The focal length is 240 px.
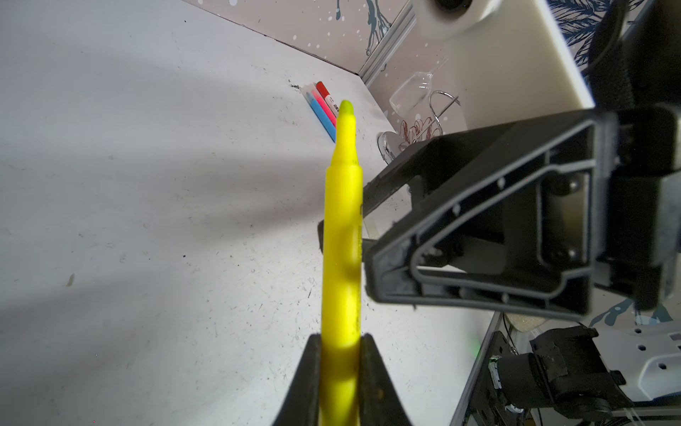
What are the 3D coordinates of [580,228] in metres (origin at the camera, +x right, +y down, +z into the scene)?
(0.079, 0.006, 0.079)

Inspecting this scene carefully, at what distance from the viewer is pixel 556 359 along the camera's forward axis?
1.045 ft

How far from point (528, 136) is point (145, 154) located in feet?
0.989

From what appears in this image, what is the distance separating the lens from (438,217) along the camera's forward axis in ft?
0.238

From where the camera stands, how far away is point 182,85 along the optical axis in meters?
0.311

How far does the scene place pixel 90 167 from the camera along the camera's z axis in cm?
20.4

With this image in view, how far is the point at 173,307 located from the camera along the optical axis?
7.47 inches

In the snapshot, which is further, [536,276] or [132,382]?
[132,382]

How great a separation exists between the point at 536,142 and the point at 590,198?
0.025m

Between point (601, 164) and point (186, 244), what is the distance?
0.268 m

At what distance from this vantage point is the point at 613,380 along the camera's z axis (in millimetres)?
272

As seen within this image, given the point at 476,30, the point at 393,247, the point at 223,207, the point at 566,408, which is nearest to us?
the point at 393,247

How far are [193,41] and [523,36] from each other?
17.36 inches

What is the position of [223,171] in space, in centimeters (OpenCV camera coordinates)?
(-13.6, -4.0, 28.3)

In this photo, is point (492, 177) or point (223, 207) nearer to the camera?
point (492, 177)

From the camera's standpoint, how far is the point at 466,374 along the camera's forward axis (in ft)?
1.177

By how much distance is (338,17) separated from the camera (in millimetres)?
620

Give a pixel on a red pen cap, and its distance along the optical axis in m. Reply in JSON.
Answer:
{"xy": [321, 87], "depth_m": 0.528}
